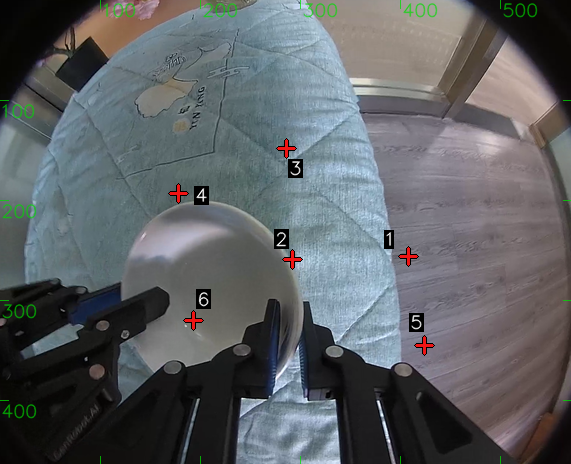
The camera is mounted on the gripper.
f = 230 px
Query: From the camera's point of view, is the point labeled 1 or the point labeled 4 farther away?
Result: The point labeled 1
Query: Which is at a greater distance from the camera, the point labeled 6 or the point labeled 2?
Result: The point labeled 2
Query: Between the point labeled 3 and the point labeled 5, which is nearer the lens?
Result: The point labeled 3
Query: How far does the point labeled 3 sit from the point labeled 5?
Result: 70.7 centimetres
